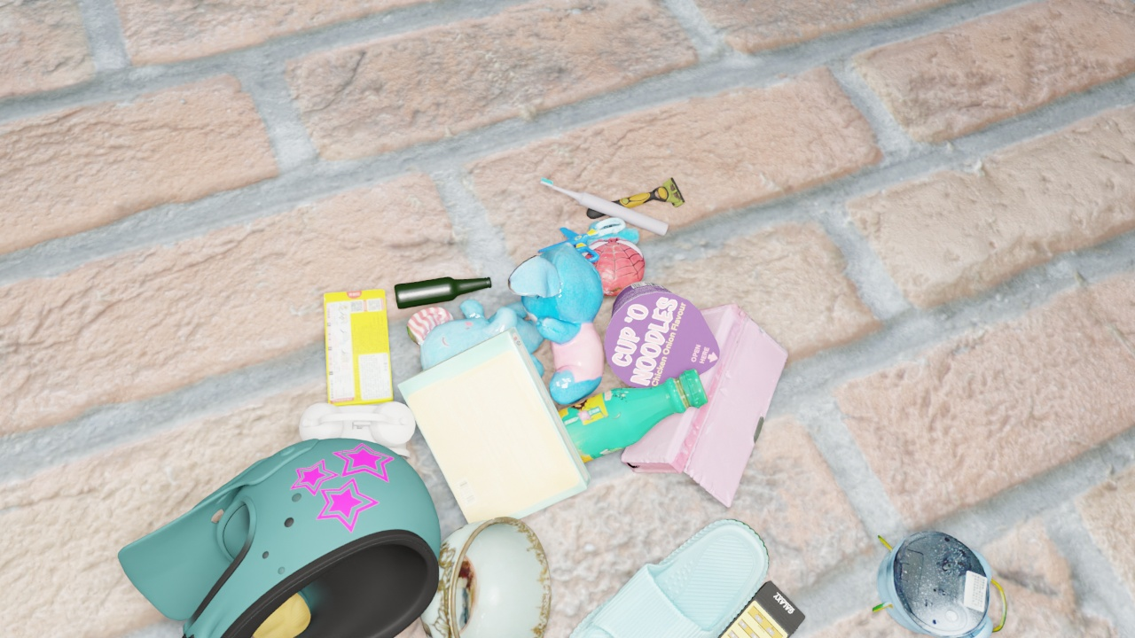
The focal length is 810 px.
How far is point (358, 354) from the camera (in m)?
0.985
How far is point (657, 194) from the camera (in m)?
1.139
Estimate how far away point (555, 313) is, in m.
0.898
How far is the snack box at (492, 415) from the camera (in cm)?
89.8
